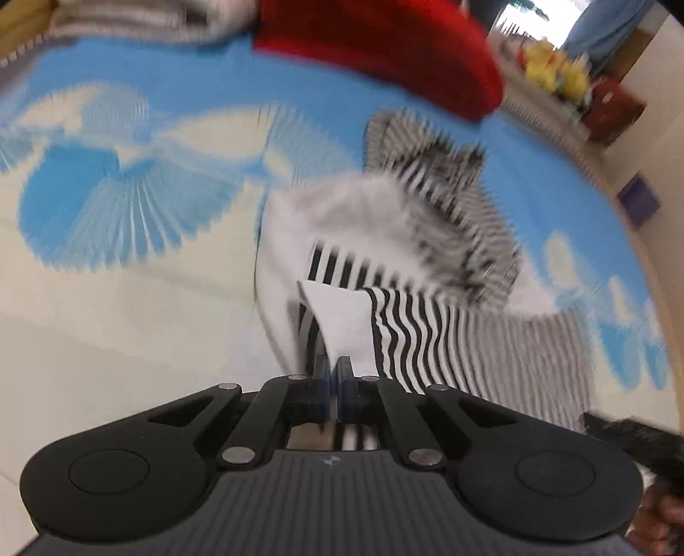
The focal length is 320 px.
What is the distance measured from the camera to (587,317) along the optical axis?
44.0 centimetres

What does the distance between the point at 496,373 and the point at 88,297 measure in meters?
0.396

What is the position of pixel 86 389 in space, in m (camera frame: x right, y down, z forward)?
(-0.183, 0.074, 0.173)

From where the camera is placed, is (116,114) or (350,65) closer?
(116,114)

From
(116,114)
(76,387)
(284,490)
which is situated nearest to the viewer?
(284,490)

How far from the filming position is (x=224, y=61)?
1.453 feet

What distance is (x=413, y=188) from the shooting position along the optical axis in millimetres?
393

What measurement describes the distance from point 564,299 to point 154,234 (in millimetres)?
576

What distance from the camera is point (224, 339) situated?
0.233m

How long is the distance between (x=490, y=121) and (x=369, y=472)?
94.3 cm

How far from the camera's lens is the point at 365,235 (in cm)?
32.5

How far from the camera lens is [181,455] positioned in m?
0.056

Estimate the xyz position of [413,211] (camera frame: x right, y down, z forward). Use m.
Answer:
(0.087, -0.087, 0.345)

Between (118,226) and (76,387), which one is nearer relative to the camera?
(76,387)

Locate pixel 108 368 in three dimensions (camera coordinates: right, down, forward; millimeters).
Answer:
(-169, 59, 187)

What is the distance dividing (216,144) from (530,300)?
17.67 inches

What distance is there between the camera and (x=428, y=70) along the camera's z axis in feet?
1.763

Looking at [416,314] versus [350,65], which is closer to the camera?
[416,314]

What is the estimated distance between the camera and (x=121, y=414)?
0.578 ft

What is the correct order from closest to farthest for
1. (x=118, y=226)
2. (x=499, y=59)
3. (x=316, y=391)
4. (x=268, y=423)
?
(x=268, y=423)
(x=316, y=391)
(x=118, y=226)
(x=499, y=59)

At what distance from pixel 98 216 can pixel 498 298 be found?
1.478 ft

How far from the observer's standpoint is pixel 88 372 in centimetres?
17.9
